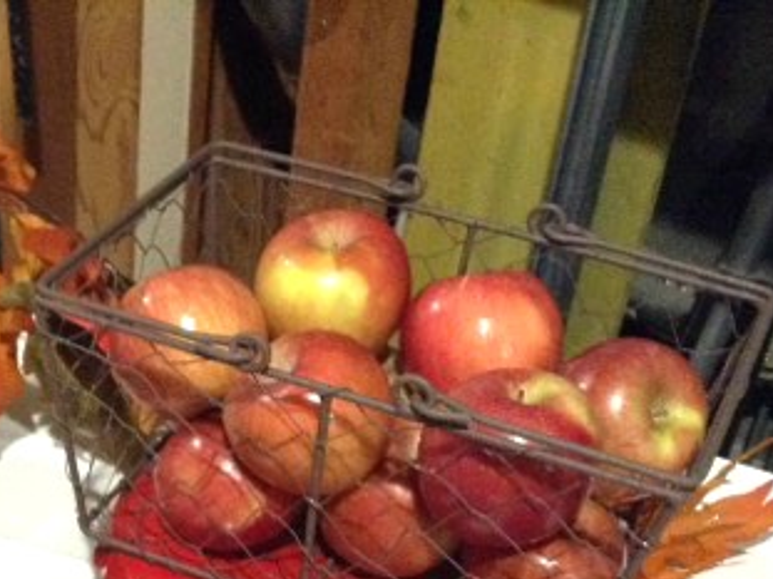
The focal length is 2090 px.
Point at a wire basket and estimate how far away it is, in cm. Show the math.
Position in the image: (301, 555)
Edges: (63, 436), (719, 443)
Apparent span = sqrt((719 - 63)^2 + (443 - 436)^2) = 656 px
True span ≈ 26.1 cm
Depth = focal length * true span / apparent span = 2090 * 26.1 / 656 = 83.2 cm
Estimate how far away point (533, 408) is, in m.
0.753
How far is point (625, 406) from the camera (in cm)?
80.1
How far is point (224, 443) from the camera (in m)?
0.821
